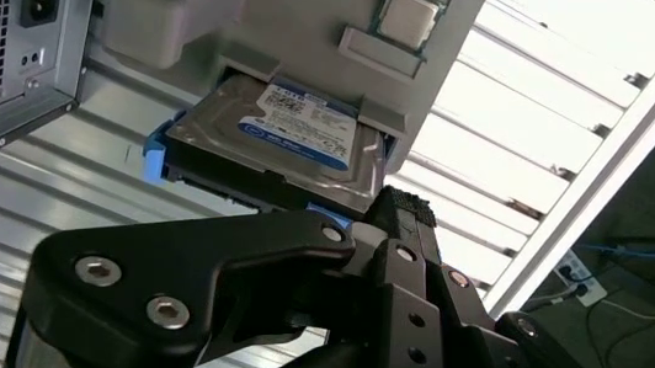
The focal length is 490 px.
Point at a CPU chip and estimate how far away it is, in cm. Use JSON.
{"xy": [410, 11], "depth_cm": 30.3}
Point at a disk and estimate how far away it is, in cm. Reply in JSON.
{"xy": [285, 138], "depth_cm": 25.1}
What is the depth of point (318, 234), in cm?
11.0
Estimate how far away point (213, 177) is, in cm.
21.9
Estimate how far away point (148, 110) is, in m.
0.363
